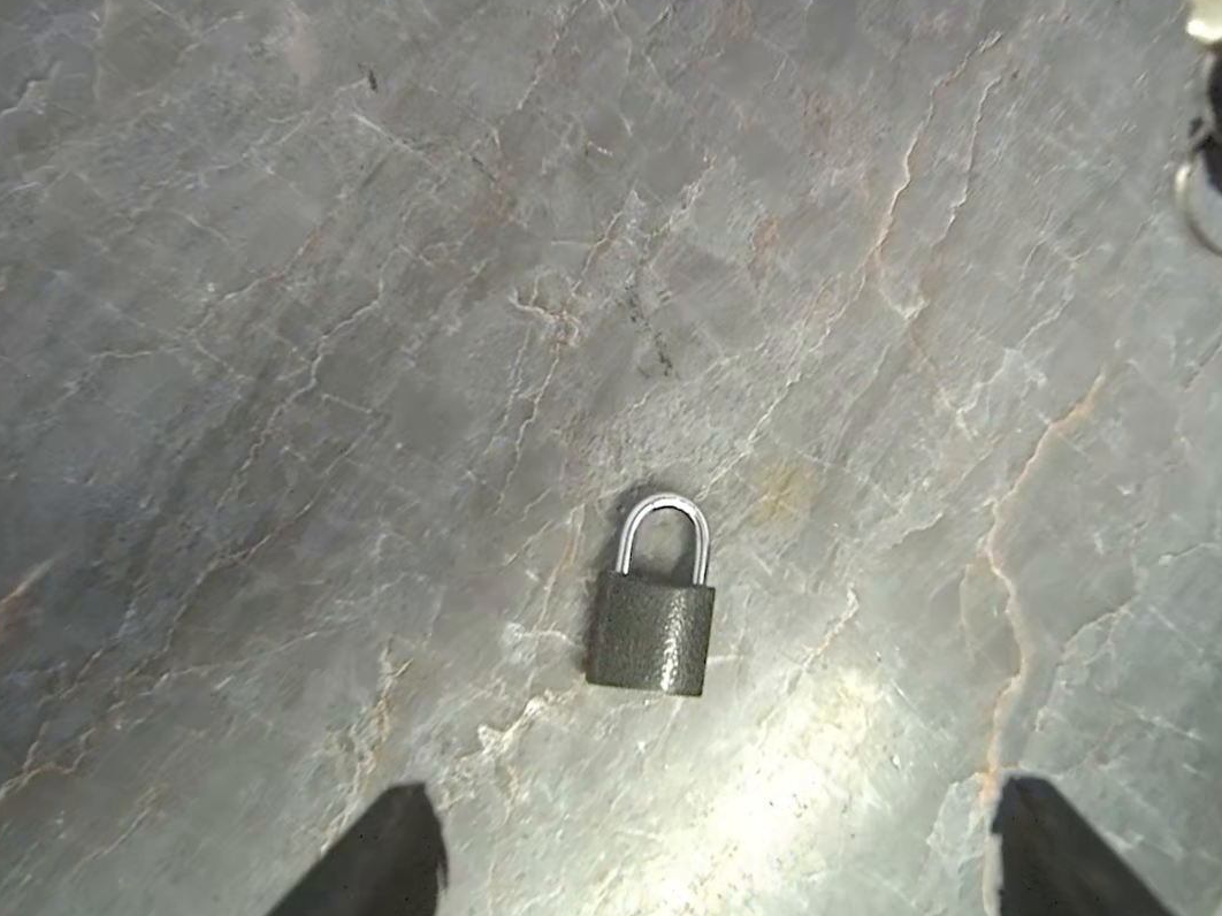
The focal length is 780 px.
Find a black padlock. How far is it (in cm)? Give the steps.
Position in the image: (655, 619)
Opposite edges: (599, 583), (713, 600)
Size in the image = sqrt((713 - 599)^2 + (600 - 583)^2) = 115 px
Real size: about 3.2 cm
Depth = focal length * real size / size in the image = 780 * 3.2 / 115 = 21.7 cm
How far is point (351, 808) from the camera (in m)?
0.20
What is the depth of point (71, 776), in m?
0.18
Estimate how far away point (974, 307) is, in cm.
26.6
